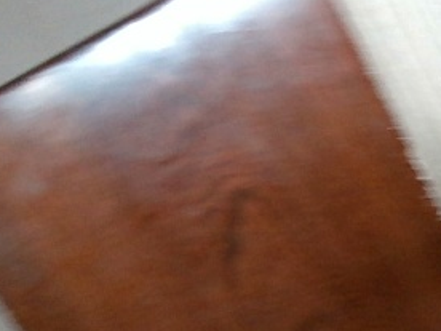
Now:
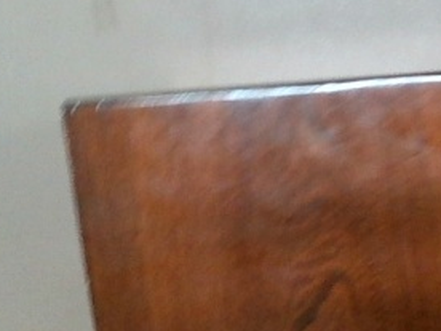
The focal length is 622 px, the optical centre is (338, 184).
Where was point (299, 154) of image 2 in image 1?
[149, 92]
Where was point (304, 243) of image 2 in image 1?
[194, 177]
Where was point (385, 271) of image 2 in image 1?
[283, 168]
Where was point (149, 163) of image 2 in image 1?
[8, 167]
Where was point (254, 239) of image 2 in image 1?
[145, 194]
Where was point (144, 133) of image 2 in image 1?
out of view
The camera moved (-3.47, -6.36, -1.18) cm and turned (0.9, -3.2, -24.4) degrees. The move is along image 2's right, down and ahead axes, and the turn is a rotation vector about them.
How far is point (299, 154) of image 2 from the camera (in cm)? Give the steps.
In image 1: (149, 92)
Lens distortion: small
With the camera's turn undone = (149, 92) rotated by (-0.9, 3.2, 24.4) degrees = (237, 41)
Disparity in y = 41 - 154 = -113 px
Pixels from centre = 41 - 184 = -143 px
Depth = (focal length × move down - pixels from centre × move ahead) / disparity = (622 × (-6.36) - (-143) × (-1.18)) / (-113) = (-3955.92 - 168.74) / (-113) = -4124.66 / (-113) = 36.5 cm
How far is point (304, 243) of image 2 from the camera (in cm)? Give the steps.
In image 1: (194, 177)
Lens distortion: small
With the camera's turn undone = (194, 177) rotated by (-0.9, 3.2, 24.4) degrees = (243, 136)
Disparity in y = 136 - 243 = -107 px
Pixels from centre = 136 - 184 = -48 px
Depth = (focal length × move down - pixels from centre × move ahead) / disparity = (622 × (-6.36) - (-48) × (-1.18)) / (-107) = (-3955.92 - 56.64) / (-107) = -4012.56 / (-107) = 37.5 cm
